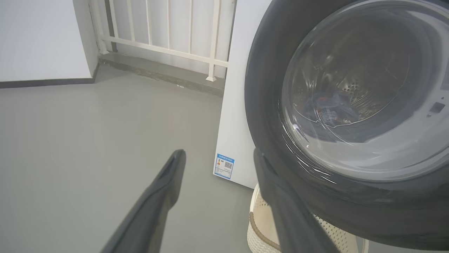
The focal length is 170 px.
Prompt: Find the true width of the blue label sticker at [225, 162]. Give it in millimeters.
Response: 63mm

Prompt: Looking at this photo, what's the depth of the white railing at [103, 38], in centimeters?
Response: 130.3cm

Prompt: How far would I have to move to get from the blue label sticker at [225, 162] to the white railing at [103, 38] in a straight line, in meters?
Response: 1.406m

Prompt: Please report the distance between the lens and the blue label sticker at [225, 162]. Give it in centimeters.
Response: 62.1cm

